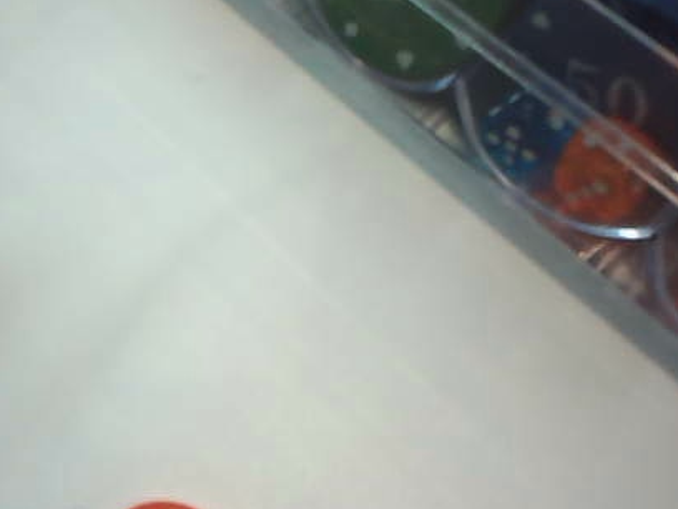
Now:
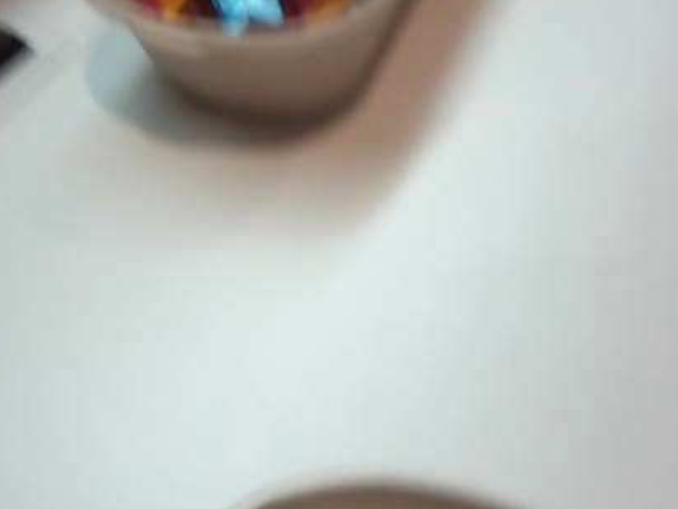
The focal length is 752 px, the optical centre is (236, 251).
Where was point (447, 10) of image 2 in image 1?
out of view
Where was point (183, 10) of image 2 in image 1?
out of view
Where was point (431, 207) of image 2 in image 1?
out of view
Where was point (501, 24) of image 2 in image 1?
out of view
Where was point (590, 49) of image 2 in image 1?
out of view
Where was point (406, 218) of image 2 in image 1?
out of view
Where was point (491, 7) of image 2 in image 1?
out of view
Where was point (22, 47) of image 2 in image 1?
out of view
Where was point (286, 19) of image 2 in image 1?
out of view
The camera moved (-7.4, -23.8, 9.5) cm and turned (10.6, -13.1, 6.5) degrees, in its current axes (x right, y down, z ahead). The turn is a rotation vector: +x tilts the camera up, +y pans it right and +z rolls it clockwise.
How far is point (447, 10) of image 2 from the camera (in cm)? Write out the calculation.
Same point in image 1: out of view, so can't triangulate
Depth ≈ 27.8 cm
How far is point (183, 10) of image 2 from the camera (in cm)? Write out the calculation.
Same point in image 1: out of view, so can't triangulate
Depth ≈ 27.1 cm
